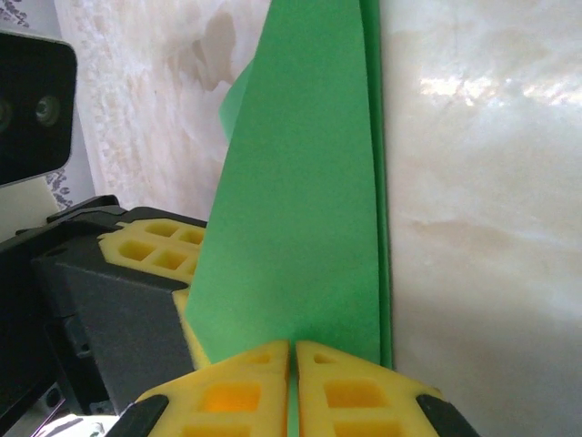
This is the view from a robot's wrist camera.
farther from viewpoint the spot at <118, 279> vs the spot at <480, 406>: The spot at <118, 279>.
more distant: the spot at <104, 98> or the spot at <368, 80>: The spot at <104, 98>.
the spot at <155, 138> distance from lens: 23 centimeters.
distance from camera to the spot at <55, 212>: 14 centimeters.
